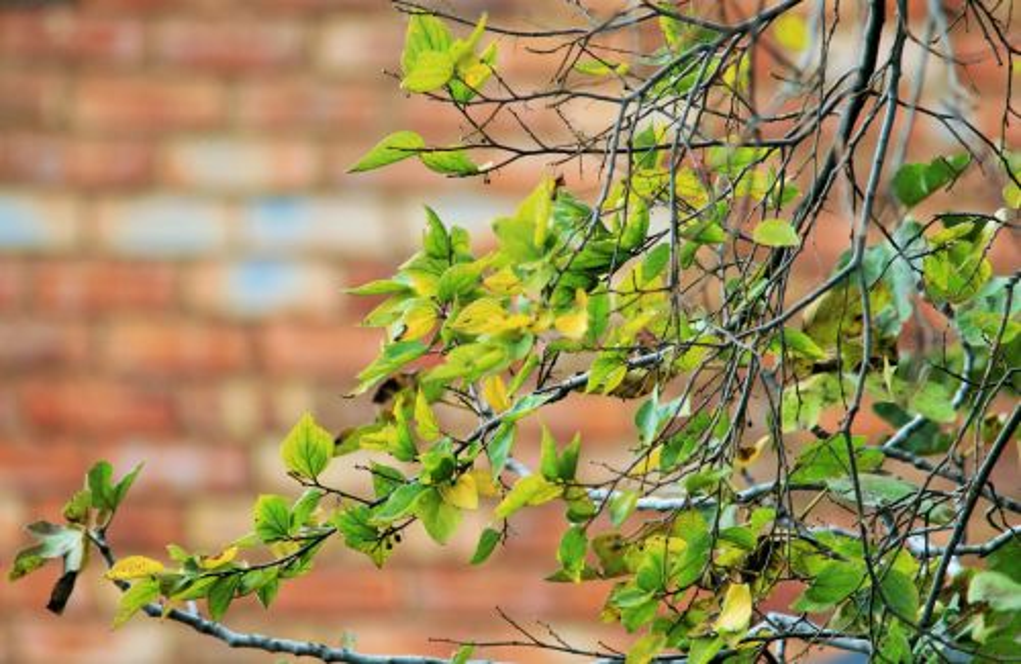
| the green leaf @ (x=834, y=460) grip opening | 0.1 feet. |
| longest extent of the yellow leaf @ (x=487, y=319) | 0.2 feet. |
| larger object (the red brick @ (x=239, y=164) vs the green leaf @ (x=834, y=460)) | The red brick. |
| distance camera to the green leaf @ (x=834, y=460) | 8.1 feet. |
